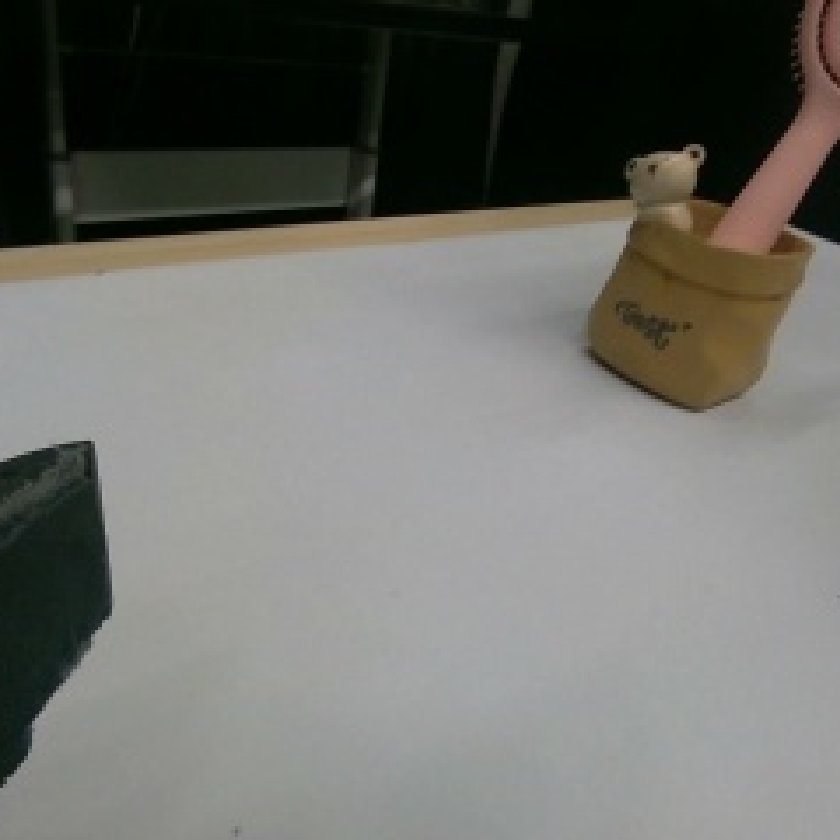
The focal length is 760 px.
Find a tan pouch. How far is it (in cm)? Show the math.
Location: (694, 299)
Edges: (617, 269), (772, 334)
Span in pixels = √((772 - 617)² + (334 - 269)²) = 168 px
Real span ≈ 7.4 cm
Depth = focal length × real span / span in pixels = 760 × 7.4 / 168 = 33.5 cm
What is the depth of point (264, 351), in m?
0.343
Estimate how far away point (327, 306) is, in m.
0.394
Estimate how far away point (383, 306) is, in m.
0.405
